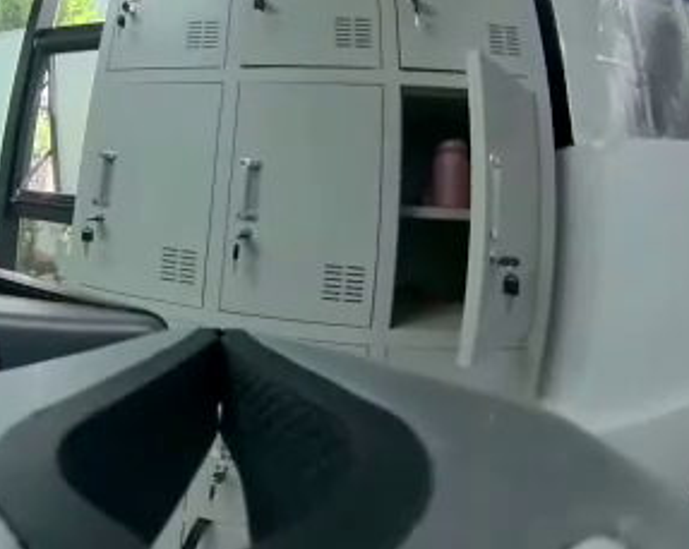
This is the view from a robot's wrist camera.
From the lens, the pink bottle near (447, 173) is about 0.72 m away.
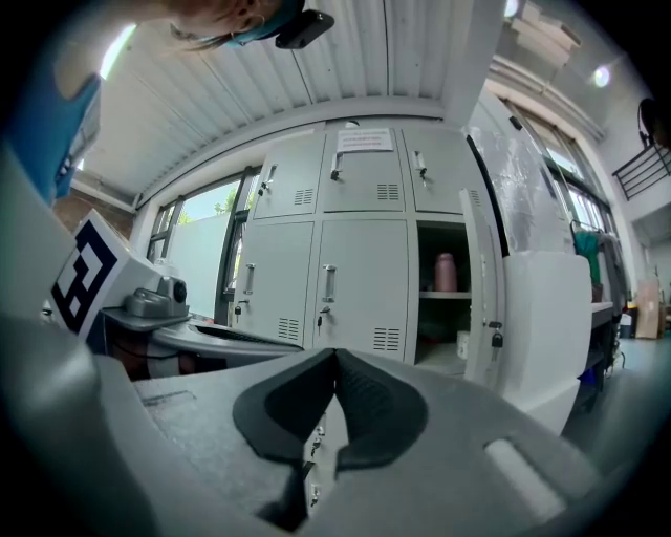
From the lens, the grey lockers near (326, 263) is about 0.48 m away.
